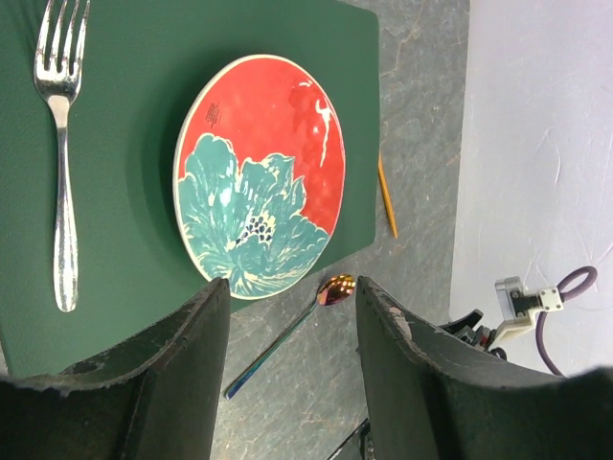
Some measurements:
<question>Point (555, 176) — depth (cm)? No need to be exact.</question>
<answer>76</answer>
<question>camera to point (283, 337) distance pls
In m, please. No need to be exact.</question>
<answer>0.47</answer>
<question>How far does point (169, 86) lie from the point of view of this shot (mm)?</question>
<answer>309</answer>
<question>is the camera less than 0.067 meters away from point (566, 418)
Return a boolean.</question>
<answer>true</answer>
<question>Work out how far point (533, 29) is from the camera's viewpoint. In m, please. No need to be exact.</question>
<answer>0.72</answer>
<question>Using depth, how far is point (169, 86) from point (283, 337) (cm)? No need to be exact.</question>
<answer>29</answer>
